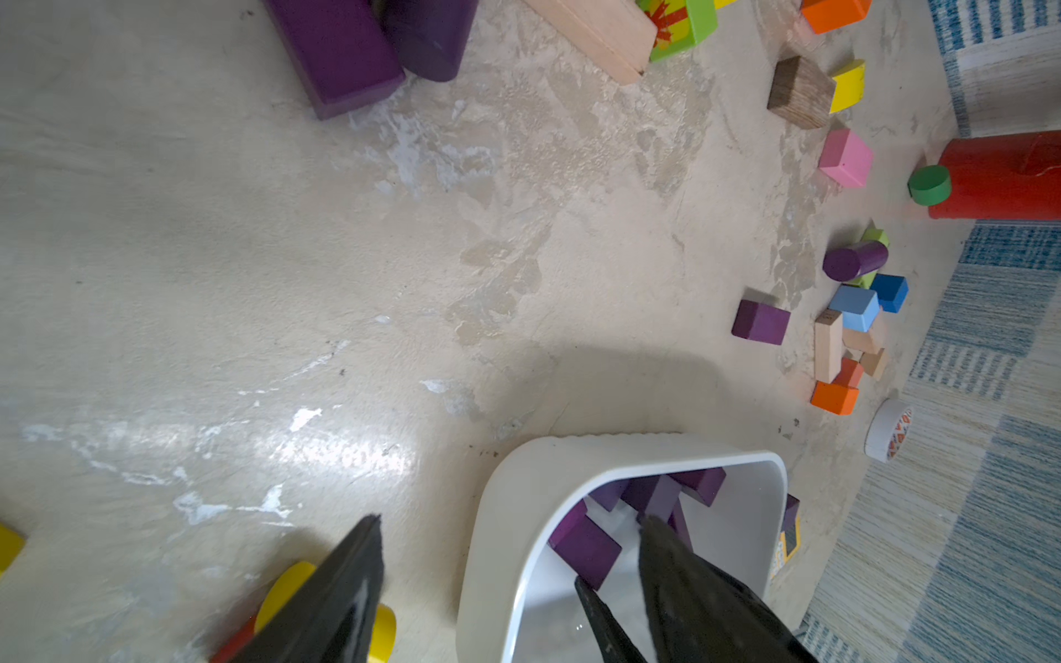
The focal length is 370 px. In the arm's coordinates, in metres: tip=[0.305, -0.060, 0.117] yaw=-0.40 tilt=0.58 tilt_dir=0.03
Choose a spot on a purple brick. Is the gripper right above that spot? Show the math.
Purple brick: pixel (587, 548)
Going straight down, the gripper lands at: (406, 387)
Offset right in the picture ~ 0.101 m
Offset up in the picture ~ -0.117 m
Picture right, in the arm's axes = (cos(yaw), sin(yaw)) = (cos(-0.40), sin(-0.40)) = (0.921, -0.389)
Picture up, in the arm's axes = (-sin(yaw), cos(yaw)) = (0.389, 0.921)
Move = offset right * picture right + offset up * picture up = 0.101 * (0.921, -0.389) + (-0.117) * (0.389, 0.921) = (0.048, -0.147) m
Target = tip + move = (0.305, -0.060) + (0.048, -0.147) = (0.353, -0.207) m
Distance to move = sqrt(0.048**2 + (-0.147)**2) = 0.155 m
Lined up (within 0.02 m)? 0.155 >= 0.02, so no
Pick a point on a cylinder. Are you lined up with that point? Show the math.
Cylinder: pixel (425, 26)
Going straight down, the gripper lands at: (406, 387)
Offset right in the picture ~ 0.007 m
Offset up in the picture ~ 0.132 m
Picture right, in the arm's axes = (cos(yaw), sin(yaw)) = (cos(-0.40), sin(-0.40)) = (0.921, -0.389)
Picture up, in the arm's axes = (-sin(yaw), cos(yaw)) = (0.389, 0.921)
Move = offset right * picture right + offset up * picture up = 0.007 * (0.921, -0.389) + 0.132 * (0.389, 0.921) = (0.058, 0.119) m
Target = tip + move = (0.305, -0.060) + (0.058, 0.119) = (0.363, 0.059) m
Distance to move = sqrt(0.058**2 + 0.119**2) = 0.132 m
Lined up (within 0.02 m)? 0.132 >= 0.02, so no
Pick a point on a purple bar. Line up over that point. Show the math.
Purple bar: pixel (344, 58)
Going straight down, the gripper lands at: (406, 387)
Offset right in the picture ~ -0.018 m
Offset up in the picture ~ 0.120 m
Picture right, in the arm's axes = (cos(yaw), sin(yaw)) = (cos(-0.40), sin(-0.40)) = (0.921, -0.389)
Picture up, in the arm's axes = (-sin(yaw), cos(yaw)) = (0.389, 0.921)
Move = offset right * picture right + offset up * picture up = -0.018 * (0.921, -0.389) + 0.120 * (0.389, 0.921) = (0.030, 0.118) m
Target = tip + move = (0.305, -0.060) + (0.030, 0.118) = (0.335, 0.058) m
Distance to move = sqrt(0.030**2 + 0.118**2) = 0.122 m
Lined up already (within 0.02 m)? 0.122 >= 0.02, so no
